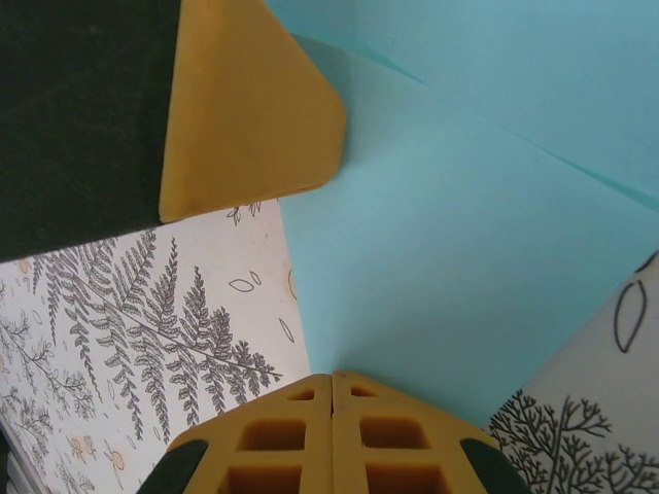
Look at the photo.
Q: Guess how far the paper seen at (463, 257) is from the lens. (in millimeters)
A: 73 millimeters
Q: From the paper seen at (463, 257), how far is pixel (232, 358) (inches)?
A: 2.9 inches
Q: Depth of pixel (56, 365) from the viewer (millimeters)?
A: 197 millimeters
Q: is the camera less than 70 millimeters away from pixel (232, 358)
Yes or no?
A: no
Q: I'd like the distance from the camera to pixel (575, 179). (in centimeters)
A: 6.2 centimeters
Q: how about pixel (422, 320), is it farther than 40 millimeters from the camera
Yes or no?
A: yes
